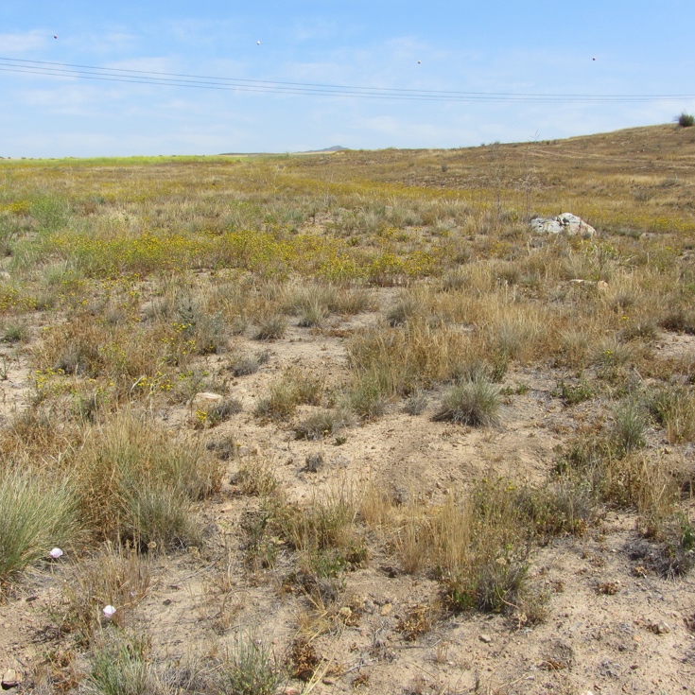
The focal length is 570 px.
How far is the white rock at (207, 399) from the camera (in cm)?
548.0
